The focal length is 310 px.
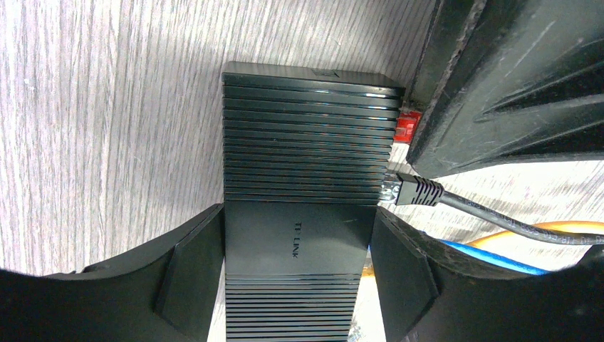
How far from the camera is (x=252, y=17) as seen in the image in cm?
12.0

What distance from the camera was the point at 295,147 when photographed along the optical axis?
117mm

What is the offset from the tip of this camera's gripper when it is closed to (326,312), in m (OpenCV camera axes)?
(0.016, 0.052, 0.005)

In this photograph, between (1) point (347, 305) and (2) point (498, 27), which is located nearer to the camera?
(2) point (498, 27)

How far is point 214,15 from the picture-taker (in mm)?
118

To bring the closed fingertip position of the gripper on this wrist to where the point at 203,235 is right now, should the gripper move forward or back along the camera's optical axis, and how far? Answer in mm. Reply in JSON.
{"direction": "back", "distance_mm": 38}

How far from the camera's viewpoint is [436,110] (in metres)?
0.097

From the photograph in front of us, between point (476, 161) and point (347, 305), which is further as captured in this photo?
point (347, 305)

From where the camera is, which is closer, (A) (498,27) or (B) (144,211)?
(A) (498,27)

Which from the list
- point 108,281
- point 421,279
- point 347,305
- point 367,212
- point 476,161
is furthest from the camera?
point 347,305

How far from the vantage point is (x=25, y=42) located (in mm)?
116

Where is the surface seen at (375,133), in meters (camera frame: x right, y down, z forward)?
(0.028, -0.014, 0.117)

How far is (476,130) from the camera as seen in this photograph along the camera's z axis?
9.5 centimetres

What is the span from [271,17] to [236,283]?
116mm

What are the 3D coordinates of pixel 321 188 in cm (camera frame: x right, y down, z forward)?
(0.8, 0.7, 12.5)

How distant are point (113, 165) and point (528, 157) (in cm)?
16.4

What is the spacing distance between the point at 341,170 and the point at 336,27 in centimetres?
5.8

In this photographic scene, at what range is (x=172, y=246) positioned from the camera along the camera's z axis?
0.294 ft

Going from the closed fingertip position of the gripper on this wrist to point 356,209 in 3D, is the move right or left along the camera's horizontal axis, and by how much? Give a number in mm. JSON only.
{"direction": "right", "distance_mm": 27}

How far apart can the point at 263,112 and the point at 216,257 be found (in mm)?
64

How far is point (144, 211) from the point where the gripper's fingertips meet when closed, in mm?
75

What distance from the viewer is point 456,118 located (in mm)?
92

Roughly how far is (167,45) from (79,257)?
4.73 inches

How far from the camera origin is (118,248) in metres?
0.159

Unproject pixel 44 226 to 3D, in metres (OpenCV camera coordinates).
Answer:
(-0.126, 0.027, 0.150)

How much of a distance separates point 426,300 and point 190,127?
11.2 cm

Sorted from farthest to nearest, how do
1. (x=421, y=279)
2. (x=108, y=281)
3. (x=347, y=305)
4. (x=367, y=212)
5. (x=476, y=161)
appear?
(x=347, y=305)
(x=367, y=212)
(x=476, y=161)
(x=421, y=279)
(x=108, y=281)
